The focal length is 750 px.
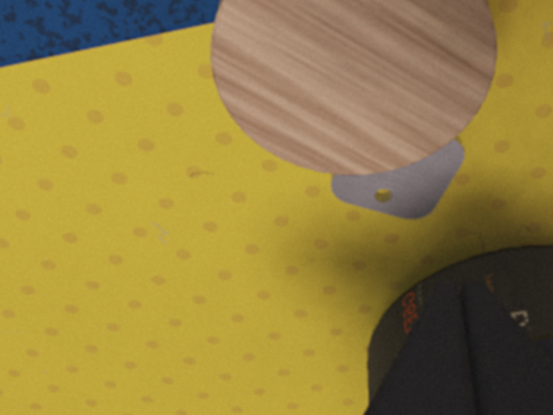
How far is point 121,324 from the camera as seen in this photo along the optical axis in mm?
207

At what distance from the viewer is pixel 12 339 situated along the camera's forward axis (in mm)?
213

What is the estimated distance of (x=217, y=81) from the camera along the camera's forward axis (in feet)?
0.355

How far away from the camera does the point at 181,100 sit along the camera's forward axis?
156mm

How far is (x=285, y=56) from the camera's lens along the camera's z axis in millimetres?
105

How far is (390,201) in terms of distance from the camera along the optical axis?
6.58 inches

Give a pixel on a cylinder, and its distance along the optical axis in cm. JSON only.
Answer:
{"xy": [352, 13], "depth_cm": 9.9}
